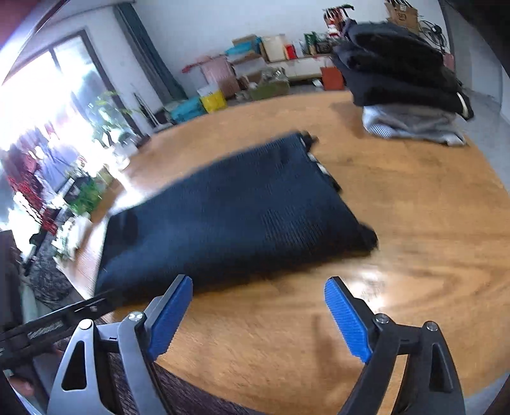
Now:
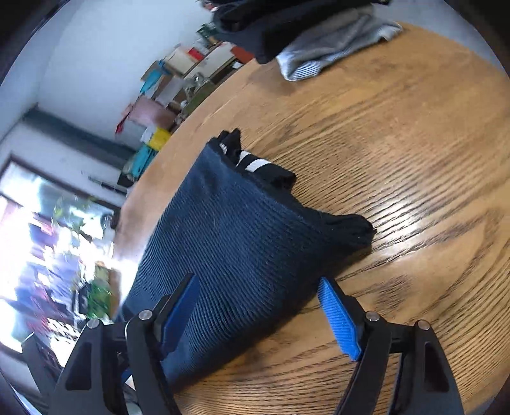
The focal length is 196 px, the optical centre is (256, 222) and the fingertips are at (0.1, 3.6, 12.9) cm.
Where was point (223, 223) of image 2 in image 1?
[280, 185]
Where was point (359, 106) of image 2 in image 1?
[401, 174]
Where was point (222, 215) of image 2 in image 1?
[281, 180]
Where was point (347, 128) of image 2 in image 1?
[386, 182]
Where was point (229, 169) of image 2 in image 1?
[304, 159]
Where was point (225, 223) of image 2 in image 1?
[281, 186]
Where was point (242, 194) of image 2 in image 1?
[309, 176]
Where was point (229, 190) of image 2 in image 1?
[296, 170]
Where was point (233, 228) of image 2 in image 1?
[287, 192]
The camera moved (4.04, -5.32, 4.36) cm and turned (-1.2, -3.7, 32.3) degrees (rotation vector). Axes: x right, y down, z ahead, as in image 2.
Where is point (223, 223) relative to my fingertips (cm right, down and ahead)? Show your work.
In image 1: (280, 185)
Lens distortion: small
Without the rotation = (280, 185) rotated by (1.2, 3.7, -32.3) degrees = (267, 170)
Shift in y = 170 - 223 = -53 px
Pixels from centre = 170 - 222 = -52 px
Depth = (focal length * move down - pixels from centre * move ahead) / shift = (196 * (-5.32) - (-52) * 4.36) / (-53) = (-1042.72 - (-226.72)) / (-53) = -816 / (-53) = 15.4 cm
Right of the camera = (x - centre x) * depth / focal length = (223 - 256) * 15.4 / 196 = -2.6 cm
Down from the camera = (y - centre y) * depth / focal length = (223 - 222) * 15.4 / 196 = 0.1 cm
Offset = (right, down, depth) - fingertips = (-2.6, 0.1, 15.4) - (0.1, 3.6, 12.9) = (-2.7, -3.5, 2.5) cm
Would closing now pinch that exact spot? no
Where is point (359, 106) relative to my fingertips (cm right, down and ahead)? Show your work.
In image 1: (401, 174)
Lens distortion: too large to triangulate
Depth ~ 14.1 cm
Right of the camera ~ 9.7 cm
Down from the camera ~ -10.9 cm
Offset = (right, down, depth) - fingertips = (9.7, -10.9, 14.1) - (0.1, 3.6, 12.9) = (9.6, -14.5, 1.2) cm
Would closing now pinch that exact spot? no
